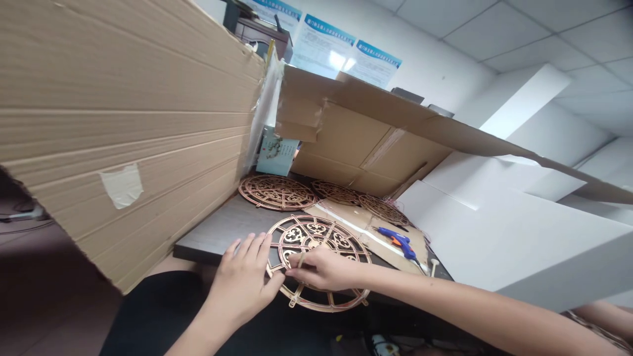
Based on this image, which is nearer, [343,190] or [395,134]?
[395,134]

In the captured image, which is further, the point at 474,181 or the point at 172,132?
the point at 474,181

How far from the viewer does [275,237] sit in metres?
0.36

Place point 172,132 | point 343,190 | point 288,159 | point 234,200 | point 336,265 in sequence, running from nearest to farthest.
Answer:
point 172,132
point 336,265
point 234,200
point 288,159
point 343,190

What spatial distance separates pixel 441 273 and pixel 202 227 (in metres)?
0.65

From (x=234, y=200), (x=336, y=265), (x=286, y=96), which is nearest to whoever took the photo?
(x=336, y=265)

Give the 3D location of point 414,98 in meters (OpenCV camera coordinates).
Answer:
(1.118, -1.199, 1.762)

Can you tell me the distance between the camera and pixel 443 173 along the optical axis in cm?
71.9

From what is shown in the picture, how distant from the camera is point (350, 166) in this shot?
0.80 meters

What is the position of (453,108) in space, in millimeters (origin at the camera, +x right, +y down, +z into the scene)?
(1675, -1128, 1901)

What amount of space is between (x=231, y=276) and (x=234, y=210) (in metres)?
0.20

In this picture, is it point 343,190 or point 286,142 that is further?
point 343,190

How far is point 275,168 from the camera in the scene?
70.8cm

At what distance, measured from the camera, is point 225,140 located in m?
0.30

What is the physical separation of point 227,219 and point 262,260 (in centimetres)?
15.3

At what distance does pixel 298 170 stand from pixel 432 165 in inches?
26.10

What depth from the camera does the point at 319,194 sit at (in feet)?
2.15

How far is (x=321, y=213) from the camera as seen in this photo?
0.52m

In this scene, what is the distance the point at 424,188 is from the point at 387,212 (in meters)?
0.24

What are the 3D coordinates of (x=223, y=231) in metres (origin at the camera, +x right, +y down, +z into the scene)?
(-0.190, 0.147, 0.330)

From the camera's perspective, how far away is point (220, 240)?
30.7 cm

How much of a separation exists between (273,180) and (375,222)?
444mm

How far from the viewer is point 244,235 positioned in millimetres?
336
